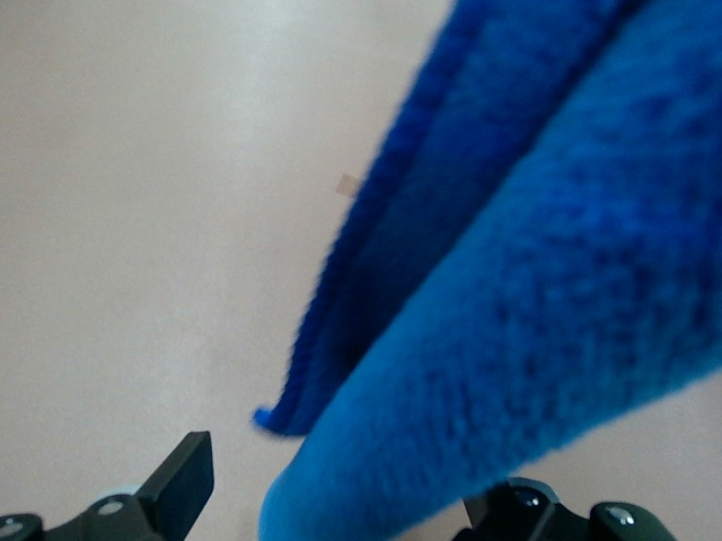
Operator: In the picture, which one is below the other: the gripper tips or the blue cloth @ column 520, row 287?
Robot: the gripper tips
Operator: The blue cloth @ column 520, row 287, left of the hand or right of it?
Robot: right
